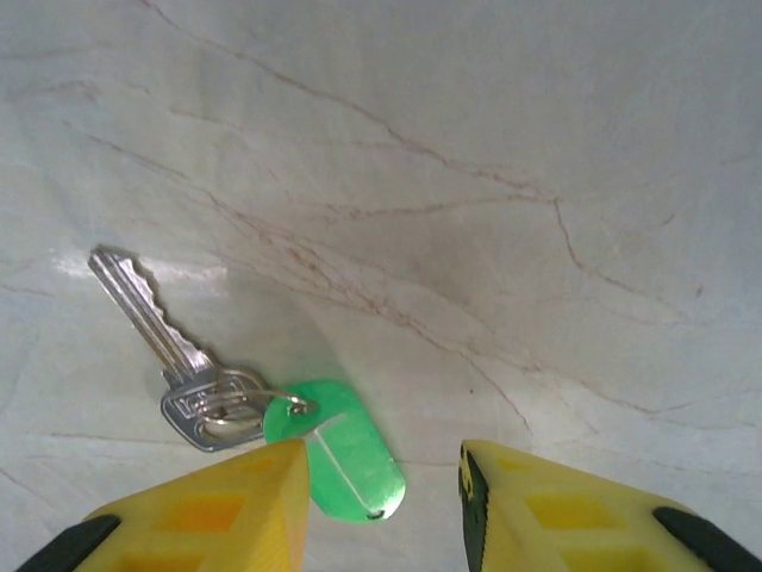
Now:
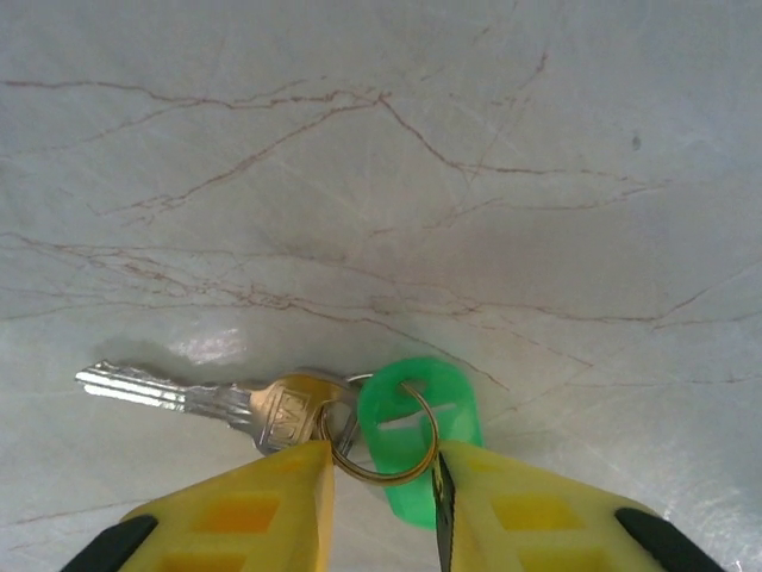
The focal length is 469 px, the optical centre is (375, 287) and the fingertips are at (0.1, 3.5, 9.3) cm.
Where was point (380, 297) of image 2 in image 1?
[478, 339]
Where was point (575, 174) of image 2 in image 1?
[652, 299]
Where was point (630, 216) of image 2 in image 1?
[671, 338]
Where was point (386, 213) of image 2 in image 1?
[515, 281]
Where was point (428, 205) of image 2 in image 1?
[546, 286]
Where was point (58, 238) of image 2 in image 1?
[244, 209]
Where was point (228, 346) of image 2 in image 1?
[339, 339]
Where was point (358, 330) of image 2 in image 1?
[449, 359]
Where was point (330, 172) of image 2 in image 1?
[491, 237]
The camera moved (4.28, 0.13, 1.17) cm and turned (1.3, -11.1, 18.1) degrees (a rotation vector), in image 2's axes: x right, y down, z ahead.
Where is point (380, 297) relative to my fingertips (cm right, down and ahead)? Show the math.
In image 1: (478, 339)
Lens distortion: small
Without the rotation = (478, 339) rotated by (-1.3, 11.1, -18.1) degrees = (592, 302)
Shift in x = 592 - 380 = 212 px
Pixels from centre = 592 - 375 = 217 px
Depth = (focal length * move right - pixels from centre * move ahead) / shift = (469 * 4.28 - 217 * 1.17) / 212 = (2007.32 - 253.89) / 212 = 1753.43 / 212 = 8.3 cm
Right of the camera = (x - centre x) * depth / focal length = (380 - 375) * 8.3 / 469 = 0.1 cm
Down from the camera = (y - centre y) * depth / focal length = (297 - 287) * 8.3 / 469 = 0.2 cm
Offset = (right, down, depth) - fingertips = (0.1, 0.2, 8.3) - (0.1, 3.5, 9.3) = (0.0, -3.3, -1.0) cm
Between the fingers? no
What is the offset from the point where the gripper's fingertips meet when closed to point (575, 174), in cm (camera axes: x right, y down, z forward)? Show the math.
In image 1: (652, 299)
Lens distortion: small
Without the rotation = (652, 299) rotated by (-1.3, 11.1, -18.1) degrees = (780, 197)
Shift in x = 780 - 575 = 205 px
Pixels from centre = 780 - 375 = 405 px
Depth = (focal length * move right - pixels from centre * move ahead) / shift = (469 * 4.28 - 405 * 1.17) / 205 = (2007.32 - 473.85) / 205 = 1533.47 / 205 = 7.5 cm
Right of the camera = (x - centre x) * depth / focal length = (575 - 375) * 7.5 / 469 = 3.2 cm
Down from the camera = (y - centre y) * depth / focal length = (174 - 287) * 7.5 / 469 = -1.8 cm
Offset = (right, down, depth) - fingertips = (3.2, -1.8, 7.5) - (0.1, 3.5, 9.3) = (3.1, -5.3, -1.8) cm
Between the fingers? no
